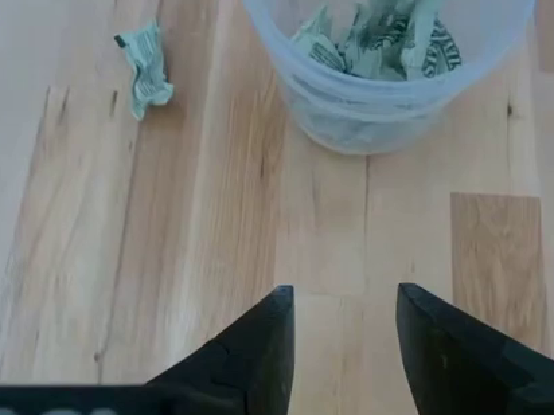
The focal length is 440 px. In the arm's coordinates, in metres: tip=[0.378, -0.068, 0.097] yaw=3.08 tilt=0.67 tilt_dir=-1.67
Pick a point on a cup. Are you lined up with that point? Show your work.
Cup: at (389, 63)
Where the gripper would land if it went straight down: (326, 337)
Offset right in the image: about 0.024 m
Offset up in the image: about 0.105 m
Image right, in the arm's axes = (cos(yaw), sin(yaw)) = (cos(3.08), sin(3.08)) = (-0.998, 0.062)
Image up, in the arm's axes = (-sin(yaw), cos(yaw)) = (-0.062, -0.998)
Move = offset right * image right + offset up * image up = 0.024 * (-0.998, 0.062) + 0.105 * (-0.062, -0.998) = (-0.030, -0.103) m
Goal = tip + move = (0.378, -0.068) + (-0.030, -0.103) = (0.348, -0.171) m
Distance to move = sqrt((-0.030)^2 + (-0.103)^2) = 0.107 m
Lined up (within 0.02 m)? 0.107 >= 0.02, so no
